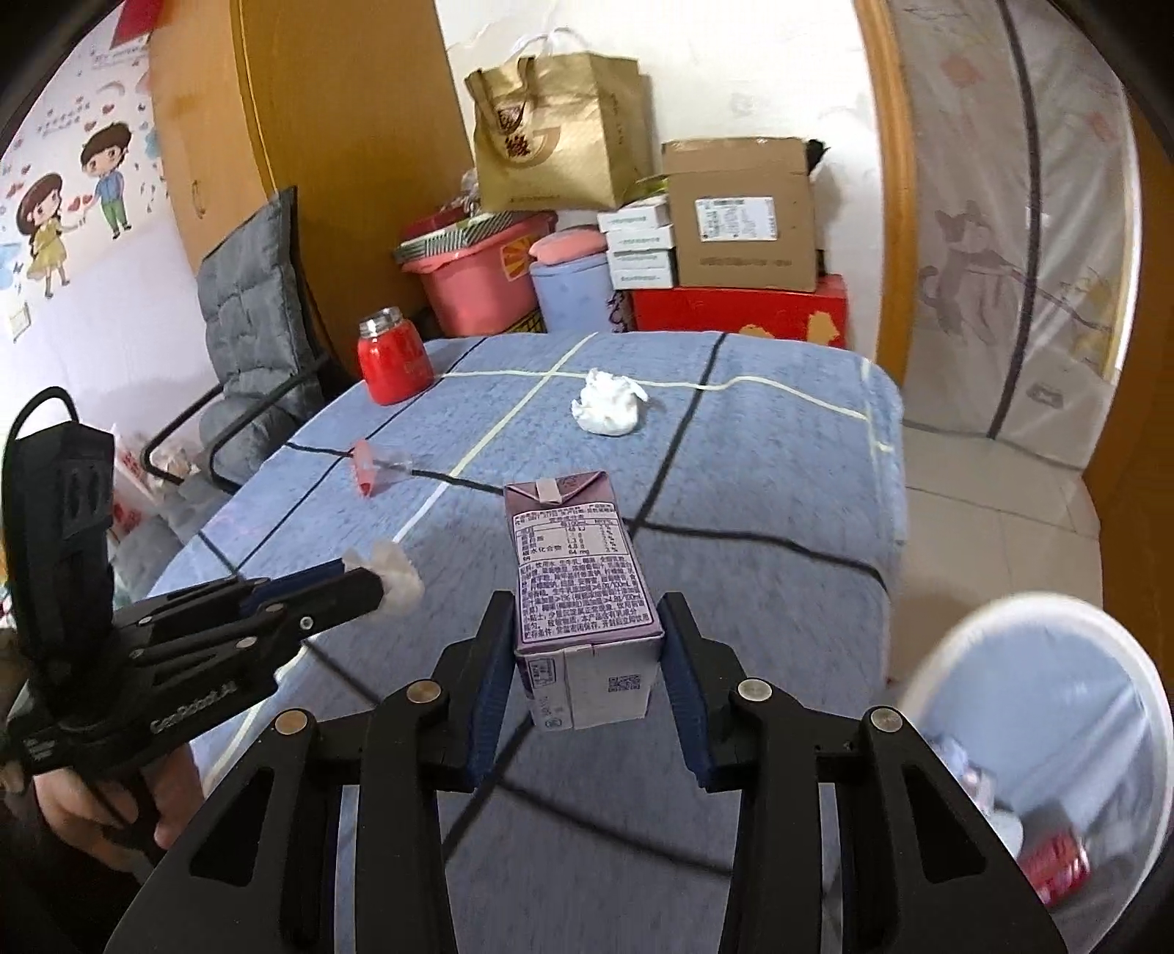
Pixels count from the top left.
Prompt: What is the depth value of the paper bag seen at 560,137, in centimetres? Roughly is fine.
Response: The camera is 58cm from the paper bag seen at 560,137.

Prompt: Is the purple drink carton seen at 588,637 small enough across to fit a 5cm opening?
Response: yep

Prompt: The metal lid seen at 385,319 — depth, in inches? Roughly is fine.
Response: Roughly 18in.

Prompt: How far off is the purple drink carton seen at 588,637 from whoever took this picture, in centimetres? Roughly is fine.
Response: The purple drink carton seen at 588,637 sits about 10cm away.

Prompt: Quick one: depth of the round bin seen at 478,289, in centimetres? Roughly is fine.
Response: 82cm.

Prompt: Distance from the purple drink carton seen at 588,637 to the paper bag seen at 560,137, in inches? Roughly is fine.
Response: Just about 31in.

